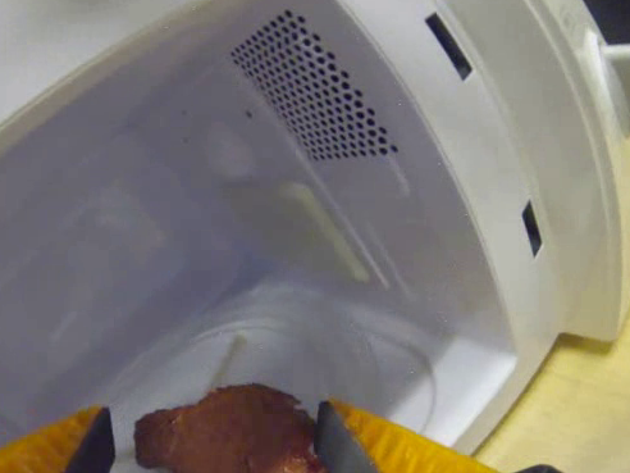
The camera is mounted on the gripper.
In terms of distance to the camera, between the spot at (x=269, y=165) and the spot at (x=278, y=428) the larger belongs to the spot at (x=269, y=165).
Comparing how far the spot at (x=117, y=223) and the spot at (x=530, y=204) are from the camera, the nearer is the spot at (x=530, y=204).
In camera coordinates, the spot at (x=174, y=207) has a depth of 298 millimetres.
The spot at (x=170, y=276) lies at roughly 304 millimetres from the camera.
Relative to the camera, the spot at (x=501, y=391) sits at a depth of 172 millimetres.
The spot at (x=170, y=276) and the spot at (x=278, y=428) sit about 195 millimetres from each other.
